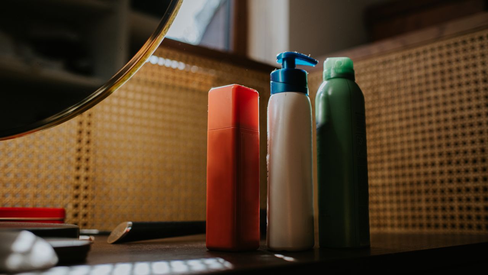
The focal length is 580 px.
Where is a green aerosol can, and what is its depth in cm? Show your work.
Pixel: (341, 157)
Endpoints: (338, 57), (344, 246)
Size in pixels = √((344 − 338)² + (246 − 57)²) = 189 px
Actual size ≈ 18.8 cm
Depth = focal length × actual size / size in pixels = 580 × 18.8 / 189 = 57.7 cm
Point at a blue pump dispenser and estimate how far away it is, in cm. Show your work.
Pixel: (291, 73)
Endpoints: (272, 94), (304, 54)
Size in pixels = √((304 − 272)² + (94 − 54)²) = 51 px
Actual size ≈ 4.9 cm
Depth = focal length × actual size / size in pixels = 580 × 4.9 / 51 = 55.7 cm
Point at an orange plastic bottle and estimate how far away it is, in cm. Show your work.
Pixel: (233, 169)
Endpoints: (233, 250), (234, 84)
Size in pixels = √((234 − 233)² + (250 − 84)²) = 166 px
Actual size ≈ 15.4 cm
Depth = focal length × actual size / size in pixels = 580 × 15.4 / 166 = 53.8 cm
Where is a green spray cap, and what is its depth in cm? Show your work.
Pixel: (338, 68)
Endpoints: (323, 68), (353, 68)
Size in pixels = 353 − 323 = 30 px
Actual size ≈ 3.1 cm
Depth = focal length × actual size / size in pixels = 580 × 3.1 / 30 = 59.9 cm
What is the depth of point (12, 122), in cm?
55.0
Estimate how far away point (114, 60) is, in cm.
57.1
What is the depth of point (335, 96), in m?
0.58
